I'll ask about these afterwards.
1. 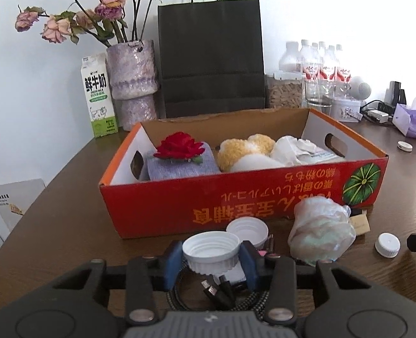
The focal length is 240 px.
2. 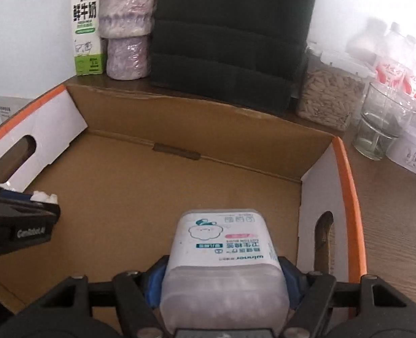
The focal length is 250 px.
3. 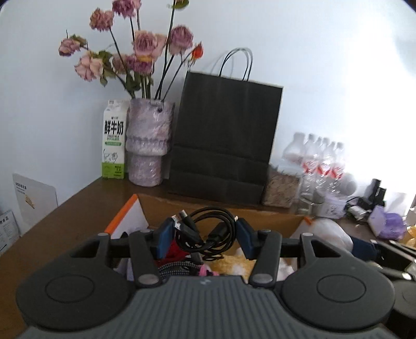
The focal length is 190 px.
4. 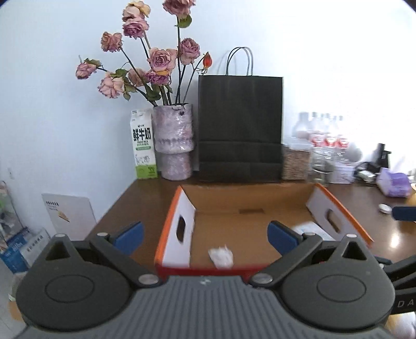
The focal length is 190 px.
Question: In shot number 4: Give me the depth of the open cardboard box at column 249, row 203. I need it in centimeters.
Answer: 44.2cm

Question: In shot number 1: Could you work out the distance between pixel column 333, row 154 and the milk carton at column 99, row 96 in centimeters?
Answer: 58.2cm

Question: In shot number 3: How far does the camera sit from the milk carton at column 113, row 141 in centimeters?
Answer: 51.9cm

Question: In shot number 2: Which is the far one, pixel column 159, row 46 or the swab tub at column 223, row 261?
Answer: Pixel column 159, row 46

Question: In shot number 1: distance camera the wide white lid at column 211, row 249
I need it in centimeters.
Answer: 13.5cm

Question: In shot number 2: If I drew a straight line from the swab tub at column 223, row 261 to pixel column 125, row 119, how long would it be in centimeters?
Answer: 23.3cm

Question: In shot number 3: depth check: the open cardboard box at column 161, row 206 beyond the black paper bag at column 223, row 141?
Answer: No

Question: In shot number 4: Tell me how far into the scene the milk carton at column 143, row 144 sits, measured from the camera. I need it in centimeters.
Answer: 61.7cm

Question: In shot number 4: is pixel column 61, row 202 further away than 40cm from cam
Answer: Yes

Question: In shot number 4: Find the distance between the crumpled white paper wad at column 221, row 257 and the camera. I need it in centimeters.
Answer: 30.0cm

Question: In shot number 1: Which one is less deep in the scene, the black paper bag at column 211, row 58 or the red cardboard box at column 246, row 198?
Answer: The red cardboard box

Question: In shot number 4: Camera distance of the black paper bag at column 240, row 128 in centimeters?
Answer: 56.4cm

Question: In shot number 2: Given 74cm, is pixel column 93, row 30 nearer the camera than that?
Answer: Yes

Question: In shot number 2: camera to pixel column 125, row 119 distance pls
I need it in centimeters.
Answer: 28.7cm

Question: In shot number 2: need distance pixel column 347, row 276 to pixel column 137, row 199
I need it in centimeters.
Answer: 19.2cm

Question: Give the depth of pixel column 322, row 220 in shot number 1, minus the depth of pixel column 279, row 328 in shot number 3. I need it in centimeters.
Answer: 14.4cm

